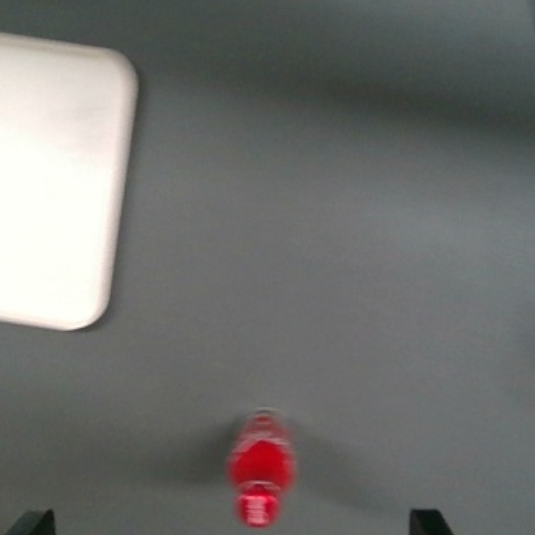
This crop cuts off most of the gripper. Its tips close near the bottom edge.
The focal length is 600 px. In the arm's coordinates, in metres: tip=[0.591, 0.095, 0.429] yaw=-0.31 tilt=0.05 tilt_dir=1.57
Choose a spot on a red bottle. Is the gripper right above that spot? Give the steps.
Red bottle: pixel (262, 468)
Spot straight below the gripper: (263, 333)
Offset right in the image ≈ 0.001 m
Offset up in the image ≈ -0.090 m
Image right, in the arm's axes = (cos(yaw), sin(yaw)) = (cos(-0.31), sin(-0.31)) = (0.952, -0.305)
Image up, in the arm's axes = (-sin(yaw), cos(yaw)) = (0.305, 0.952)
Move = offset right * image right + offset up * image up = 0.001 * (0.952, -0.305) + (-0.090) * (0.305, 0.952) = (-0.026, -0.086) m
New position = tip + move = (0.591, 0.095) + (-0.026, -0.086) = (0.565, 0.009) m
Length of the move = sqrt((-0.026)^2 + (-0.086)^2) = 0.090 m
Lined up (within 0.02 m)? 0.090 >= 0.02, so no
